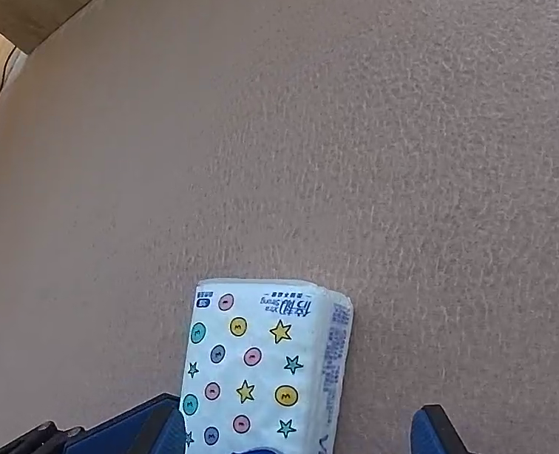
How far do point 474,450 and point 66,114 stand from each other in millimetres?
410

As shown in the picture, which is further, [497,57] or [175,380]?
[175,380]

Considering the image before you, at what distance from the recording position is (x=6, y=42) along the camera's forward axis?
0.634m

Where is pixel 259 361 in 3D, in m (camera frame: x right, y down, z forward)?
(-0.006, 0.042, 0.138)

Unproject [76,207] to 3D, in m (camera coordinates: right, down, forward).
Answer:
(-0.145, -0.018, 0.305)

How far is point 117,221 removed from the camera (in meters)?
0.264

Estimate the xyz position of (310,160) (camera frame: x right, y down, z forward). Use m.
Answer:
(0.013, -0.028, 0.191)

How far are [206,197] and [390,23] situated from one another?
0.397ft

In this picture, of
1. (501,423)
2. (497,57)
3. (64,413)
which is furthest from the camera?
(64,413)

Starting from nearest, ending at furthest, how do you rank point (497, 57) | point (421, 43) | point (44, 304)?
point (497, 57) → point (421, 43) → point (44, 304)

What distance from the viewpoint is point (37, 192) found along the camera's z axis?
365 mm

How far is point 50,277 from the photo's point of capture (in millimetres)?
298

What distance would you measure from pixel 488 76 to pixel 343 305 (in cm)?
10.4

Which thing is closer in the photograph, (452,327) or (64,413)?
(452,327)

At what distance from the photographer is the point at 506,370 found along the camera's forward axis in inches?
4.70

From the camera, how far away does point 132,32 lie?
1.177ft

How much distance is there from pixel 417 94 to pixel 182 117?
0.142 meters

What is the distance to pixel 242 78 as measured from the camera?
240 mm

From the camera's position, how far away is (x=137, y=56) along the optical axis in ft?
1.092

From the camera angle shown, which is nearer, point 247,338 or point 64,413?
point 247,338

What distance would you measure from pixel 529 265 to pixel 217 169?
0.150 metres

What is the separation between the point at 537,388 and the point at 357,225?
0.086m

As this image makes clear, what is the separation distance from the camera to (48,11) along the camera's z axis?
51.2 cm
